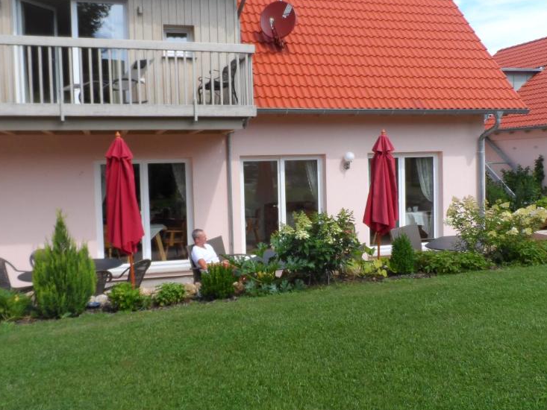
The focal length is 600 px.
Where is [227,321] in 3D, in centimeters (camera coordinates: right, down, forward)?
(-55, 139, 722)

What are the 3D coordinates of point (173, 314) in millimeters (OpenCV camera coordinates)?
(-1279, 1398, 7771)

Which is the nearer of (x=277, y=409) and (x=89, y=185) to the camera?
(x=277, y=409)

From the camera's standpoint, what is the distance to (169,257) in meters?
11.1

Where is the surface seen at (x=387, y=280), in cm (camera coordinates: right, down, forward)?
(178, 118, 942)

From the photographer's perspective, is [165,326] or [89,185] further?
[89,185]

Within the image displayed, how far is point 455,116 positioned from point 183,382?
8.81 metres

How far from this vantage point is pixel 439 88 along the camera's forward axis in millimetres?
12094

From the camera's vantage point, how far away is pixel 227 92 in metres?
10.3

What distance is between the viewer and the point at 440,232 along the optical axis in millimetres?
12456

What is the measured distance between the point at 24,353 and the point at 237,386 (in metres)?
2.49

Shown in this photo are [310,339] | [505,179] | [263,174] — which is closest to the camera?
[310,339]

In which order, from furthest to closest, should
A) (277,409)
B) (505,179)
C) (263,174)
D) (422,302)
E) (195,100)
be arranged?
(505,179) → (263,174) → (195,100) → (422,302) → (277,409)

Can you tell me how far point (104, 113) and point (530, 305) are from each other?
6516mm

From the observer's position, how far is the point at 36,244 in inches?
405

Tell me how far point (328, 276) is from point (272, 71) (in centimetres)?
434

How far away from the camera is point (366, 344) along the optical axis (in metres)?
6.23

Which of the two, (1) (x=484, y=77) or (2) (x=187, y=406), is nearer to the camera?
(2) (x=187, y=406)

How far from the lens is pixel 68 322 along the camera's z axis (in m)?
7.65

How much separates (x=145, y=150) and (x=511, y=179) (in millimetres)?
11645

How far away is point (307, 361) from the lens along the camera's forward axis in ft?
19.1

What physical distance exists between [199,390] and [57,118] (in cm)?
546

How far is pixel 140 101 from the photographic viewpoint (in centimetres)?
1011
